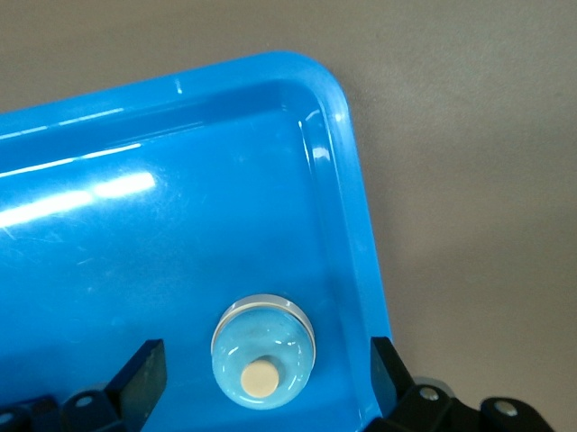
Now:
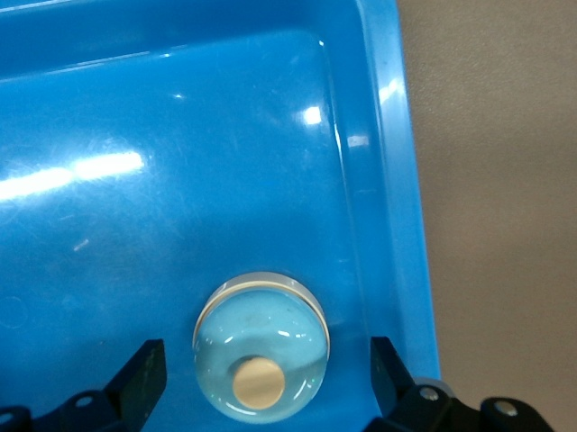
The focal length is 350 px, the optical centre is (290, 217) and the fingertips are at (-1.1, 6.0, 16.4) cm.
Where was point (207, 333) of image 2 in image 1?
[222, 343]
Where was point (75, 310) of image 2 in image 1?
[119, 326]
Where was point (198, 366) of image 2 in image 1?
[216, 368]
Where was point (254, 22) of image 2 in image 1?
[245, 106]
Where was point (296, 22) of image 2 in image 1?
[275, 105]
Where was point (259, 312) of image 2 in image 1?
[260, 326]
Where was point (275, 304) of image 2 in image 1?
[271, 320]
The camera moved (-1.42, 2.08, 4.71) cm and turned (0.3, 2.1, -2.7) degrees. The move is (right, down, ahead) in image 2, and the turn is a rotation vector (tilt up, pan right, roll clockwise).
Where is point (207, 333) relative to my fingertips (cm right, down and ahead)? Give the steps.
Same point in image 1: (222, 343)
Lens distortion: small
With the camera's turn undone = (222, 343) rotated by (-0.3, -2.1, 2.7) degrees = (202, 342)
Parallax in y = 342 - 333 = 9 px, too small to triangulate
Estimated depth ≈ 14.8 cm
Right of the camera = (x - centre x) · depth / focal length = (207 - 290) · 14.8 / 350 = -3.5 cm
Down from the camera = (y - centre y) · depth / focal length = (333 - 217) · 14.8 / 350 = 4.9 cm
From the fingertips = (right, down, depth) - fingertips = (-3.5, 4.9, 14.8) - (-1.1, 6.0, 16.4) = (-2.4, -1.1, -1.6) cm
Between the fingers? maybe
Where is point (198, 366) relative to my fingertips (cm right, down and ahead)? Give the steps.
Same point in image 1: (216, 368)
Lens distortion: small
With the camera's turn undone = (216, 368) rotated by (-0.3, -2.1, 2.7) degrees = (195, 368)
Parallax in x = 195 - 198 = -3 px, too small to triangulate
Estimated depth ≈ 14.8 cm
Right of the camera = (x - centre x) · depth / focal length = (198 - 290) · 14.8 / 350 = -3.9 cm
Down from the camera = (y - centre y) · depth / focal length = (366 - 217) · 14.8 / 350 = 6.3 cm
From the fingertips = (right, down, depth) - fingertips = (-3.9, 6.3, 14.8) - (-1.1, 6.0, 16.4) = (-2.8, 0.3, -1.6) cm
Between the fingers? maybe
